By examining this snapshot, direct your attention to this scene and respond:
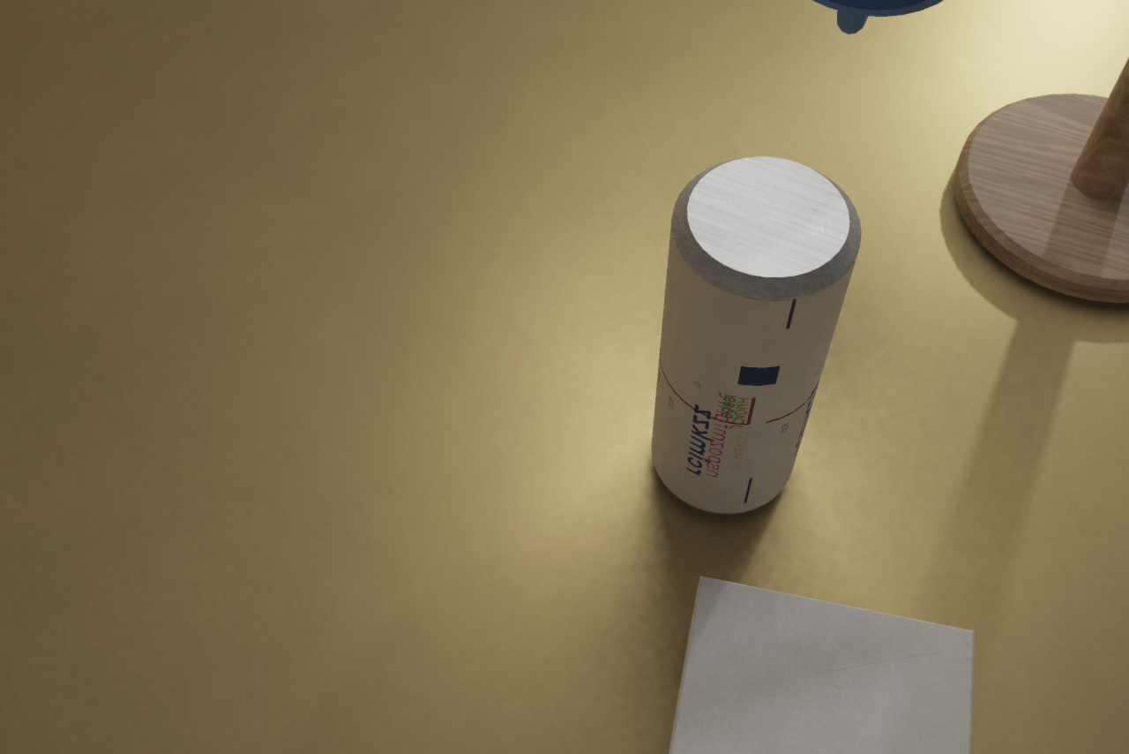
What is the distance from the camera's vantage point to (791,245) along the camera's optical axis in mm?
308

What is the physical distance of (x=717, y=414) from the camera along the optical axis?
13.98 inches

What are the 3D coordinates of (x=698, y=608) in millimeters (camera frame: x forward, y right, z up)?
(343, 41, -70)

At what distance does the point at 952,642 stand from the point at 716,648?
70 millimetres

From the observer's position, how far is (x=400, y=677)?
14.97 inches

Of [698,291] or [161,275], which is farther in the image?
[161,275]

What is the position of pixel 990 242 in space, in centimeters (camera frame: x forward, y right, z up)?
(47.3, 17.8, 5.6)

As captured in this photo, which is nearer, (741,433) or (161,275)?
(741,433)

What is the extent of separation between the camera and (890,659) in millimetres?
333

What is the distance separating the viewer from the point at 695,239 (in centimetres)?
31.0

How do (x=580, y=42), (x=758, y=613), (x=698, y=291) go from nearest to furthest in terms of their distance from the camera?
(x=698, y=291) → (x=758, y=613) → (x=580, y=42)

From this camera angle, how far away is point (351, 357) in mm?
455

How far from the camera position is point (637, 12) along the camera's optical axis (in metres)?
0.571

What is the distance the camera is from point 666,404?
0.376m

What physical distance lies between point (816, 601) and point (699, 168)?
0.233m

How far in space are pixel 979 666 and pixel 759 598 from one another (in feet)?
0.300

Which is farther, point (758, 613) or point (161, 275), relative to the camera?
point (161, 275)

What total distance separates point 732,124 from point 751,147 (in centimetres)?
1.7

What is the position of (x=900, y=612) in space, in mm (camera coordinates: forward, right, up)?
(390, 116, -81)

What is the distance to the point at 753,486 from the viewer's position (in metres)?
0.392

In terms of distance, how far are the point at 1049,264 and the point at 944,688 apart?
20.7 cm

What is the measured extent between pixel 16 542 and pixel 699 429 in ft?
0.824

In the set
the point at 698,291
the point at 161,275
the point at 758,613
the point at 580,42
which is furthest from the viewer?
the point at 580,42
